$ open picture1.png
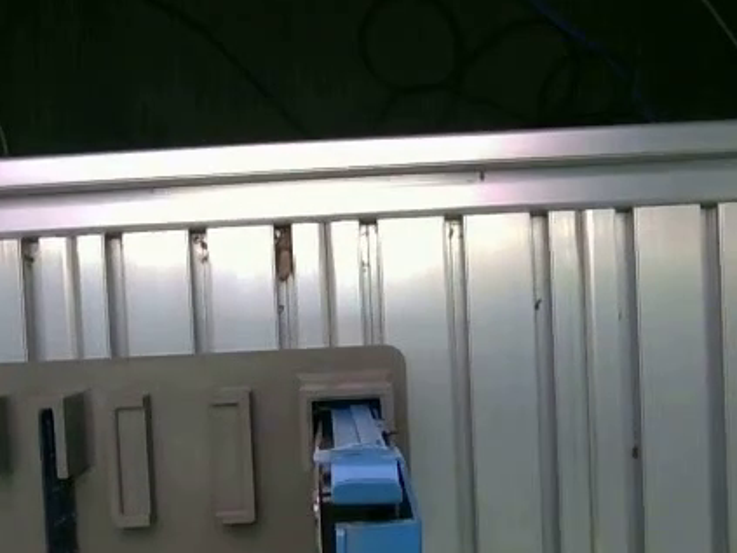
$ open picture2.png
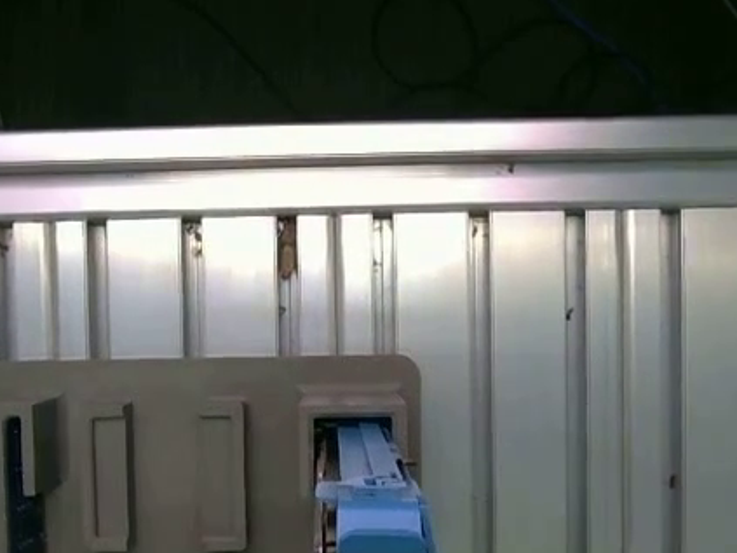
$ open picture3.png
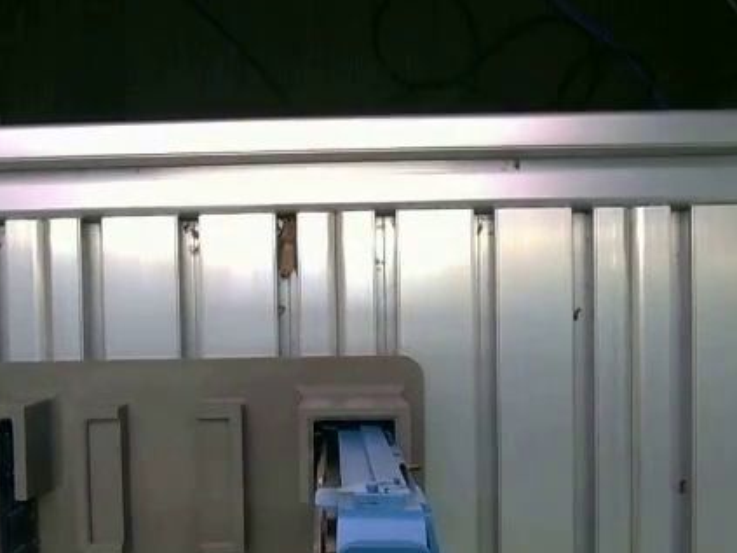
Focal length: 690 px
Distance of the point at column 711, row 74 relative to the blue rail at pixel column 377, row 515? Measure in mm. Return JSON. {"answer_mm": 1210}
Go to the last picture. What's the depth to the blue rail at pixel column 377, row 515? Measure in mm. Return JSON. {"answer_mm": 142}
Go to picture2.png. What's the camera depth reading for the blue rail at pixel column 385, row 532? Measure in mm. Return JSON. {"answer_mm": 132}
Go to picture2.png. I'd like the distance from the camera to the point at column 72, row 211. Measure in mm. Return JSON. {"answer_mm": 287}
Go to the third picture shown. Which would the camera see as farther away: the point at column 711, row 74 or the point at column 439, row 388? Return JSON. {"answer": "point at column 711, row 74"}
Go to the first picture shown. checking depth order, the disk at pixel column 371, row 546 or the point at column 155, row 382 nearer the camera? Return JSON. {"answer": "disk at pixel column 371, row 546"}
